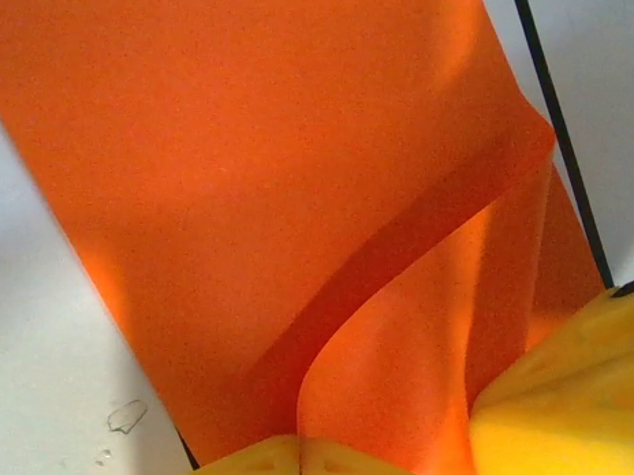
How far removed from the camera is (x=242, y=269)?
0.299 ft

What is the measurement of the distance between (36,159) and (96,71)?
17 millimetres

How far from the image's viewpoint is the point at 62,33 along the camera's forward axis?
83 mm

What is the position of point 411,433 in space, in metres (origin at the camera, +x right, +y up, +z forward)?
(0.017, -0.036, 0.098)

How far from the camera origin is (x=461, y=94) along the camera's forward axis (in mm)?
114

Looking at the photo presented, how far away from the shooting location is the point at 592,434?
0.232 feet

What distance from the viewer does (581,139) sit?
0.424 feet

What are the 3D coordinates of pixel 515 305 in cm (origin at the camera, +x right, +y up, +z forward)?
(4.0, -1.4, 11.0)

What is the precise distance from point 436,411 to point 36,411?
2.70 inches

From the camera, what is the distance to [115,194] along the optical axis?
0.084 m

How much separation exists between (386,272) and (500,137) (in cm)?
4.1

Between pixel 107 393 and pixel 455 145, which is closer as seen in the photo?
pixel 107 393

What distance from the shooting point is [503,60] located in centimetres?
12.1

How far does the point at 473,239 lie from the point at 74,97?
0.075 meters

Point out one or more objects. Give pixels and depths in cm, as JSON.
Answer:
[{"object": "paper sheet", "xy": [234, 171], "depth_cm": 9.2}]

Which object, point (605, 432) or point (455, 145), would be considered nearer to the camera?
point (605, 432)

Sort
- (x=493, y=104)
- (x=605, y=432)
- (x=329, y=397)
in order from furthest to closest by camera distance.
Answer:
(x=493, y=104) → (x=329, y=397) → (x=605, y=432)

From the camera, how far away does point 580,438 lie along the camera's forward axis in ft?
0.236
